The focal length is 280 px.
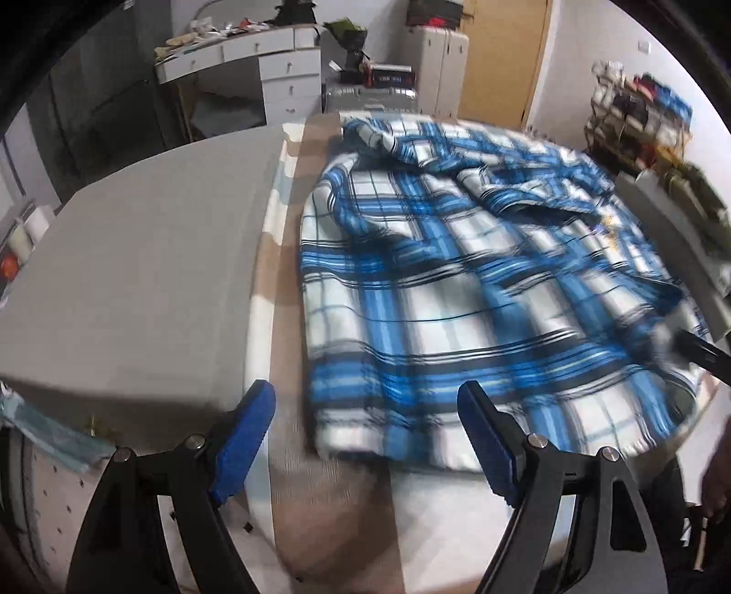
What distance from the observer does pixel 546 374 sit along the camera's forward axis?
5.83 inches

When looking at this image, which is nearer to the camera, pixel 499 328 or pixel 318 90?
pixel 499 328

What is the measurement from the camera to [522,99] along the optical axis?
1.52 m

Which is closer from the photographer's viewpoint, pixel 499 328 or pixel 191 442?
pixel 191 442

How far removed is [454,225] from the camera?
0.22m

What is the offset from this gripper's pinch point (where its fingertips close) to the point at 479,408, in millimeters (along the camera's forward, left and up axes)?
(-43, -39, 1)

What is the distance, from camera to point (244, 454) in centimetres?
7.6

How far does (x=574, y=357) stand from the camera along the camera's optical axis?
14.9 cm

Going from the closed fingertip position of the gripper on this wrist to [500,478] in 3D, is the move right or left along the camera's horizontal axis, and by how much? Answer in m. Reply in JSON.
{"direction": "right", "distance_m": 0.039}

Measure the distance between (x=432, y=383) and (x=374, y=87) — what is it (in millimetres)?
1409

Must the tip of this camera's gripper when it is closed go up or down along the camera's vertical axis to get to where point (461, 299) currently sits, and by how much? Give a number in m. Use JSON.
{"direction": "up", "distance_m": 0.042}

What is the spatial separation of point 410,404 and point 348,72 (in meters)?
1.53

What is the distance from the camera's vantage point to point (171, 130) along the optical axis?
3.505 ft

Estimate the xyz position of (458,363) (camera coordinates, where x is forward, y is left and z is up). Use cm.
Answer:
(15.4, -5.2, -3.1)

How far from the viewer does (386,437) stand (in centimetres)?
13.0

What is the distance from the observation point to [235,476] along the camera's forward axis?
6.7 cm

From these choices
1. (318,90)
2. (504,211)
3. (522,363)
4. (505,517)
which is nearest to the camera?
(505,517)

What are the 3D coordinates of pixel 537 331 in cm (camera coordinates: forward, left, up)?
(16.0, -11.1, -1.4)

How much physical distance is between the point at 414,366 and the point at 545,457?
9.7cm

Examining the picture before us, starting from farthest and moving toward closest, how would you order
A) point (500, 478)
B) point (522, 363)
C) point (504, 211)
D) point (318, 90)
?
point (318, 90)
point (504, 211)
point (522, 363)
point (500, 478)

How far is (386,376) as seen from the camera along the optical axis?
150mm

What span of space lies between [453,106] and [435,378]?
1699 millimetres

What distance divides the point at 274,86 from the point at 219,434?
1587mm

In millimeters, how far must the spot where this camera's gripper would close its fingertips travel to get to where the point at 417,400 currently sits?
32

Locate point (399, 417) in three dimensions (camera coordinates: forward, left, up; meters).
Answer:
(0.137, -0.017, -0.055)

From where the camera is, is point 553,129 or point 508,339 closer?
point 508,339

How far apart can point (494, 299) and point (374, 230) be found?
0.10m
